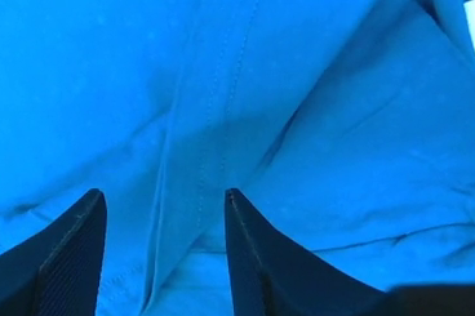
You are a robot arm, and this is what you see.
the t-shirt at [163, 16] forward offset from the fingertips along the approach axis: 7.4 cm
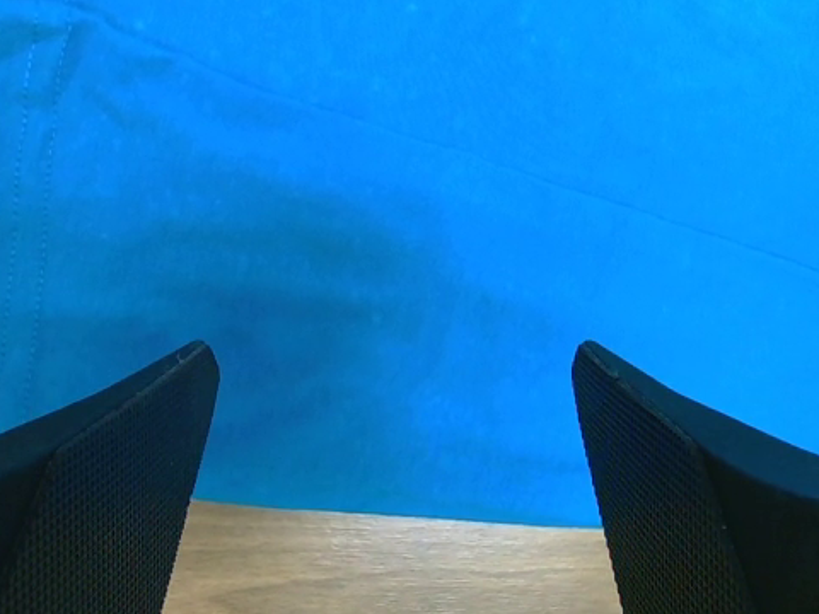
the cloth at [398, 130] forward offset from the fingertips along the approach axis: 7.9 cm
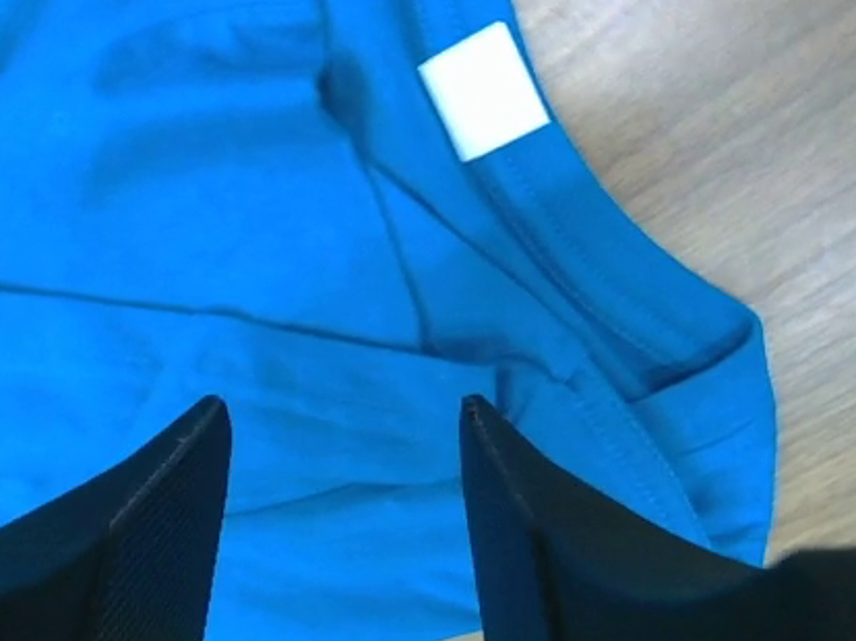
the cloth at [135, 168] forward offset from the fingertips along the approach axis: 8.8 cm
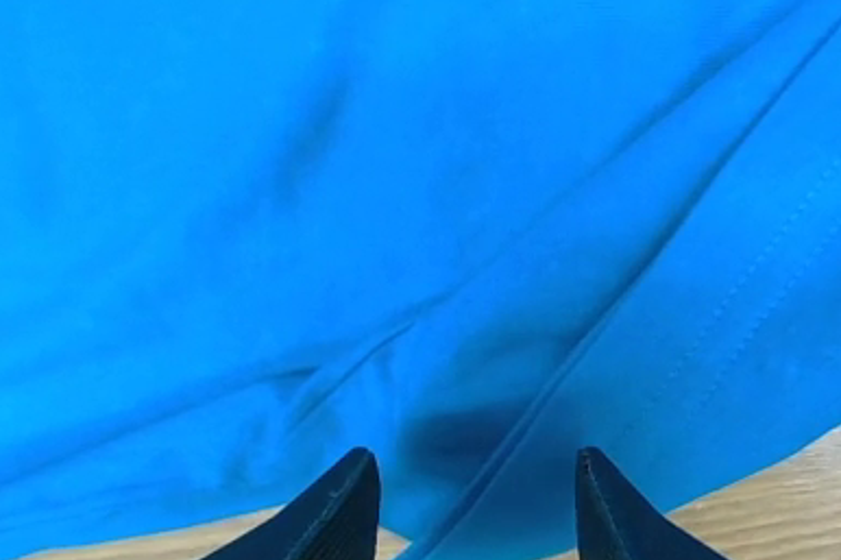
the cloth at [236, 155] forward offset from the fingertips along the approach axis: 6.0 cm
